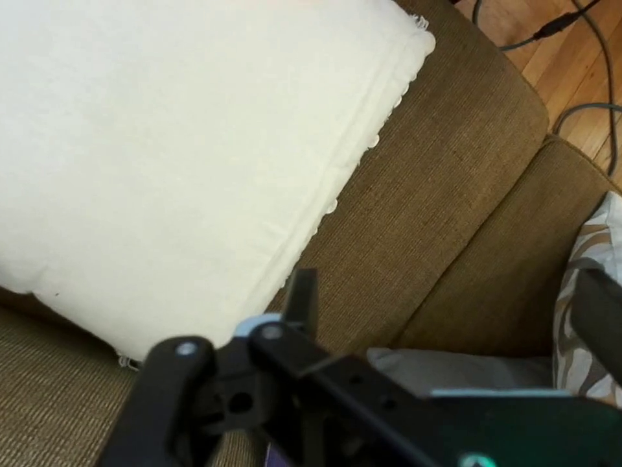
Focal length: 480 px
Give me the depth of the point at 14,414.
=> 42.2 cm
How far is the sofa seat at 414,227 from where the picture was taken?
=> 64.8 cm
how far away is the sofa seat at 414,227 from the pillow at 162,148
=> 35.1 cm
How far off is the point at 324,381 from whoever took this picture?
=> 9.0 cm
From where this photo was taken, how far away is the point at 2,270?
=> 45.0 cm
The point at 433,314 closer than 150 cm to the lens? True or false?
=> True
